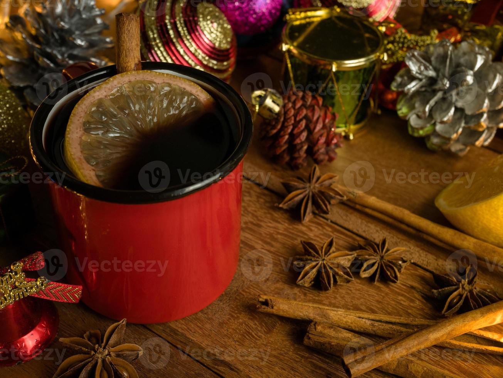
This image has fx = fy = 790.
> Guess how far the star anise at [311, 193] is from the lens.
341 mm
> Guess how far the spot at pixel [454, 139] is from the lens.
364 mm
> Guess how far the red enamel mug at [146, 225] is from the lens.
261 mm
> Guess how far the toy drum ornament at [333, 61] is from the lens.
357 mm
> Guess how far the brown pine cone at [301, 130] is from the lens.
355 mm
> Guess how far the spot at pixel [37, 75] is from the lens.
371 mm
